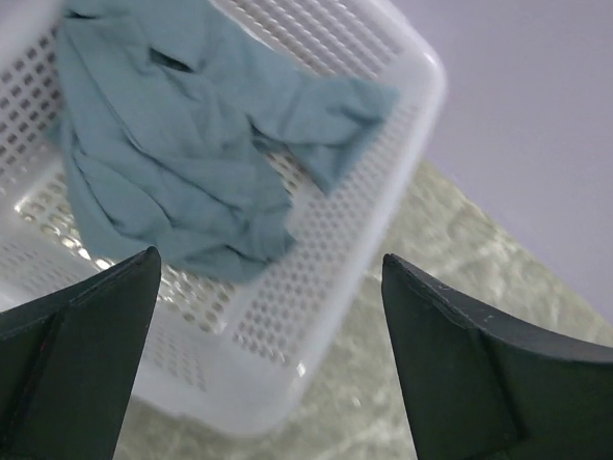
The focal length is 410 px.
After flipping this image so top swaps with bottom, is the fabric @ (179, 101) on the left or right?
left

To reach the fabric @ (179, 101) from the image centre, should the gripper move away from or towards the image's left edge?
towards

